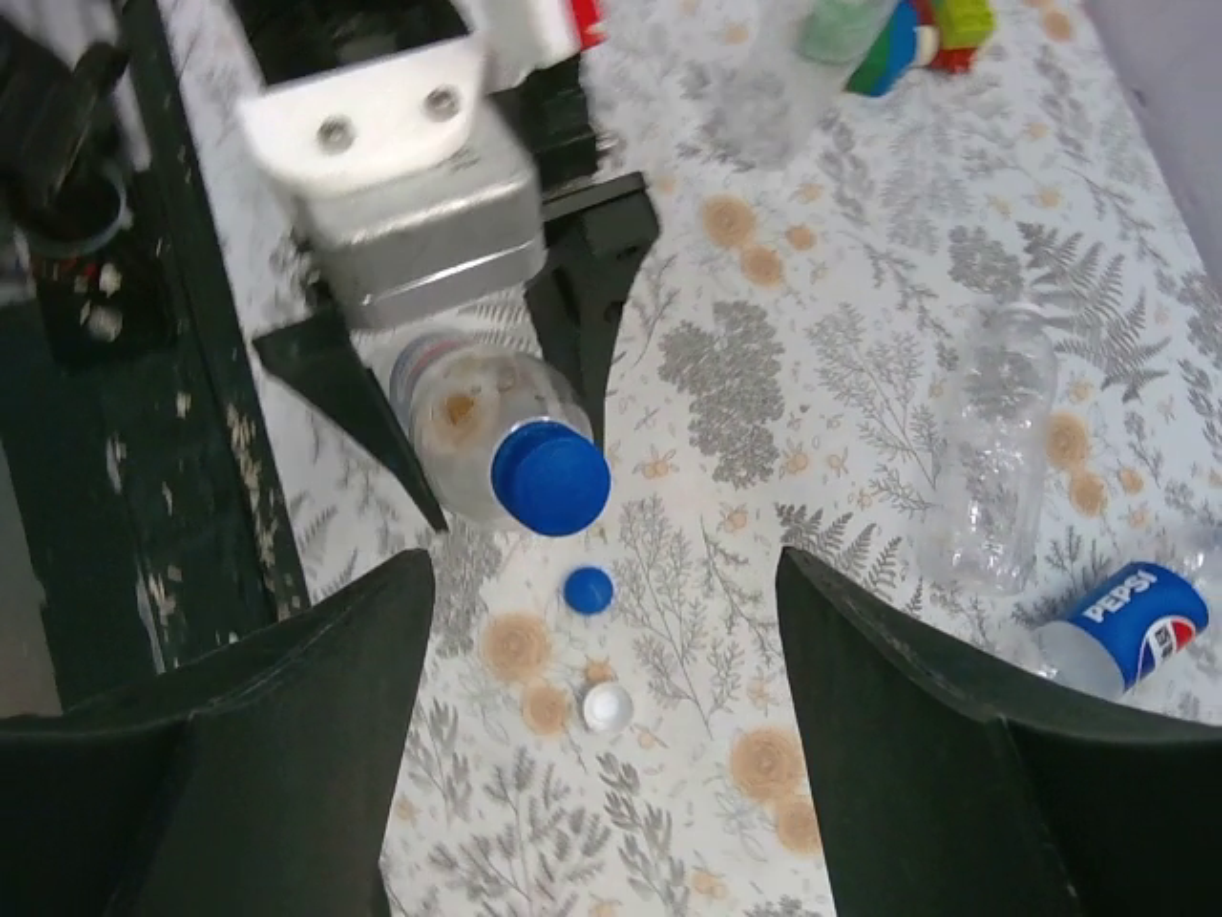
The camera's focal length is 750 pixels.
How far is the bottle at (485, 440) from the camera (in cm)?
24.6
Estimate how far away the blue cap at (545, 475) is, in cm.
21.2
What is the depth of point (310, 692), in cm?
8.8
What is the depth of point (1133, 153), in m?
0.595
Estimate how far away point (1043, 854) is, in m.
0.060
